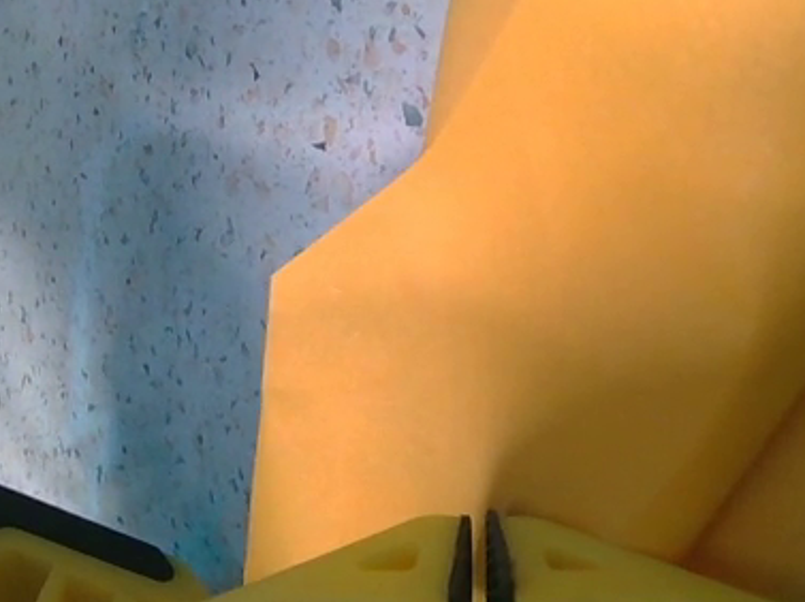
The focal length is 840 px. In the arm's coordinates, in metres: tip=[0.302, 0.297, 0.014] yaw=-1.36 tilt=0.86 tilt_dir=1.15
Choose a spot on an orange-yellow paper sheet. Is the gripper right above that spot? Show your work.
Orange-yellow paper sheet: at (786, 154)
Spot straight below the gripper: (522, 541)
Offset right in the image ≈ 0.036 m
Offset up in the image ≈ 0.041 m
Image right, in the arm's axes = (cos(yaw), sin(yaw)) = (cos(-1.36), sin(-1.36)) = (0.209, -0.978)
Image up, in the arm's axes = (-sin(yaw), cos(yaw)) = (0.978, 0.209)
Move = offset right · image right + offset up · image up = 0.036 · (0.209, -0.978) + 0.041 · (0.978, 0.209) = (0.048, -0.027) m
Target = tip + move = (0.302, 0.297) + (0.048, -0.027) = (0.350, 0.270) m
Length of the move = √(0.048² + (-0.027)²) = 0.055 m
Lined up (within 0.02 m)? 0.055 ≥ 0.02, so no
